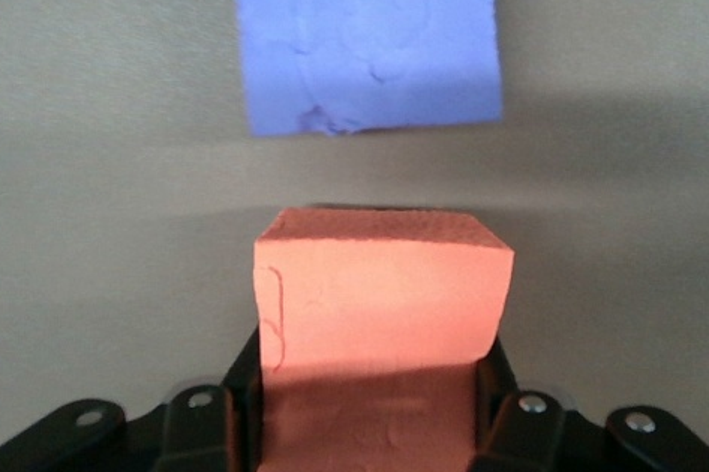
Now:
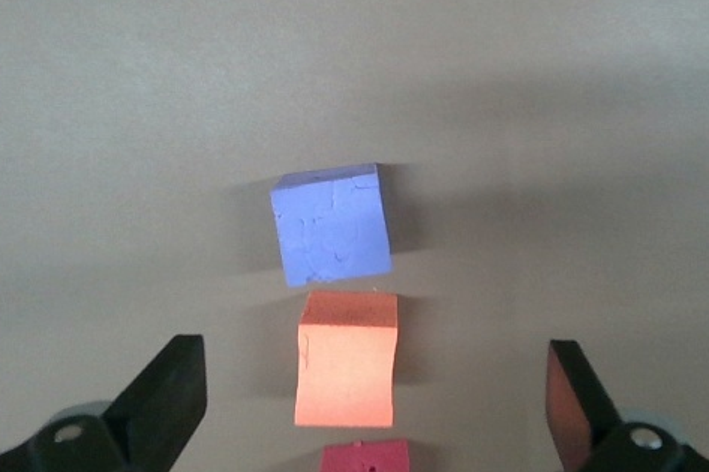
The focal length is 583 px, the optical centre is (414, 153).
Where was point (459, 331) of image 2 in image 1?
[591, 297]
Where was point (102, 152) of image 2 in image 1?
out of view
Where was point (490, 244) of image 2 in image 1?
[670, 128]
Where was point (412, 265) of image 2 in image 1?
[514, 157]
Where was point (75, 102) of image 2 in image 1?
out of view
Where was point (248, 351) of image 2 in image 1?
[179, 300]
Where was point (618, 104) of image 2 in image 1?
out of view
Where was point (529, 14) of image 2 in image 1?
out of view
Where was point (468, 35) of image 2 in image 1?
out of view
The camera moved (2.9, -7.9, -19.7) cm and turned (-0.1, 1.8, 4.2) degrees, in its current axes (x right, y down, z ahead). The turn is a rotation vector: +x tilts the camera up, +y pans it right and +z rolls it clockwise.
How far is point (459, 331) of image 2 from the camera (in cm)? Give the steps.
Same point in image 1: (591, 297)
Lens distortion: small
With the camera's turn undone = (591, 297) rotated by (0.1, -1.8, -4.2) degrees = (581, 282)
Disparity in x = 581 - 459 = 122 px
Pixels from centre = 581 - 414 = 167 px
Depth = (focal length × move right - pixels from centre × move ahead) / disparity = (583 × 2.9 - 167 × (-19.7)) / 122 = (1690.7 - (-3289.9)) / 122 = 4980.6 / 122 = 40.8 cm
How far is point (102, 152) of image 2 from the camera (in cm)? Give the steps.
Same point in image 1: out of view, so can't triangulate
Depth by eye ≈ 37.8 cm
